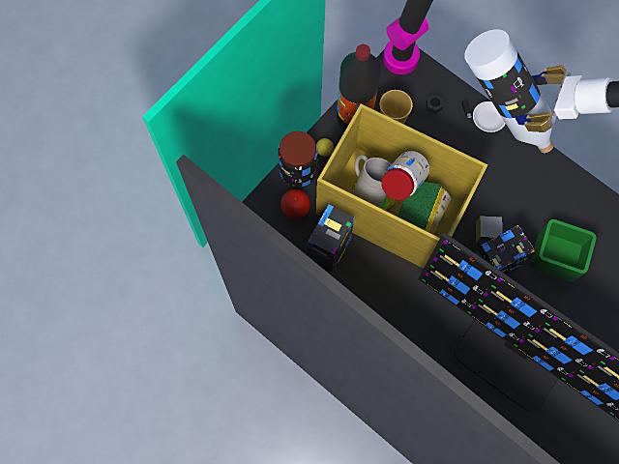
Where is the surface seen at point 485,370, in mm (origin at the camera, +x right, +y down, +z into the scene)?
(386, 305, 1775)

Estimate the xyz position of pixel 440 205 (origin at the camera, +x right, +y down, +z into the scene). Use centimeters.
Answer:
(29.7, -6.0, 182.6)

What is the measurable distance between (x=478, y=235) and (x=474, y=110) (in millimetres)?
320

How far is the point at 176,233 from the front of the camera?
2.795m

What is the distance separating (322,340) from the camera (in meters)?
1.885

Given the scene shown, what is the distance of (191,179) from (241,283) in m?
0.651

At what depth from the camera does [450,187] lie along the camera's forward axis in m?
1.872

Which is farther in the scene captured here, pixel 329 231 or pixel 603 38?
pixel 603 38

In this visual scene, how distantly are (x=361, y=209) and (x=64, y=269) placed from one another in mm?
1422

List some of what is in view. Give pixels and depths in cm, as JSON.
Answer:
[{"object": "bottle", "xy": [357, 83], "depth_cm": 172.8}, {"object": "box", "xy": [330, 238], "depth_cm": 169.9}]

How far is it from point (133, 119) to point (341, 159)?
4.374 ft

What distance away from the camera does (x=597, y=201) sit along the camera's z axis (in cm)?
190.6

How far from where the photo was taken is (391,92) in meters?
1.880

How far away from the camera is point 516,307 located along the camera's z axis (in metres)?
1.516

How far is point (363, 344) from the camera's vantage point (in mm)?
1568

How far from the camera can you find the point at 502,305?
5.115 ft

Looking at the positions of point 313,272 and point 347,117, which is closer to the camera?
point 313,272
